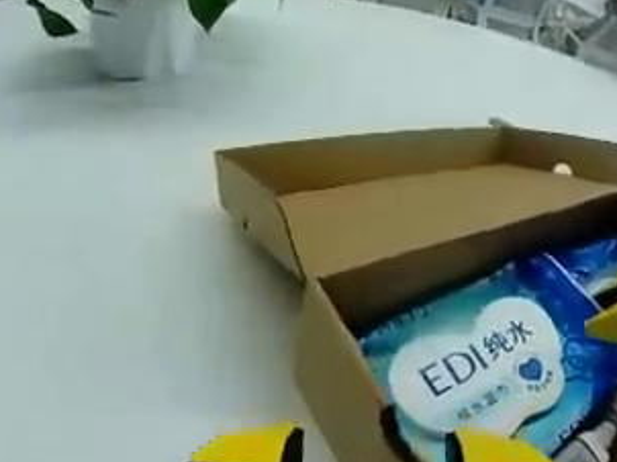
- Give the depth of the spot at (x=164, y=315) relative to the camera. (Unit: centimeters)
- 26.2 centimeters
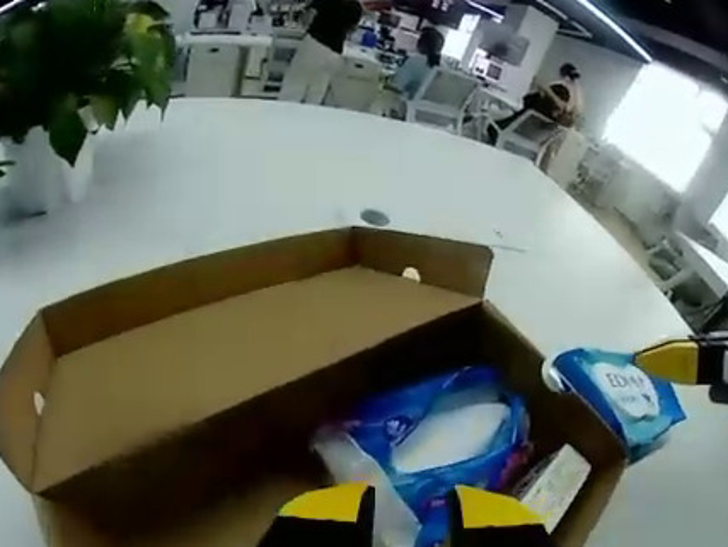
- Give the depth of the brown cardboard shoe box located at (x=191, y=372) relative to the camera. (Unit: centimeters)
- 17.1 centimeters
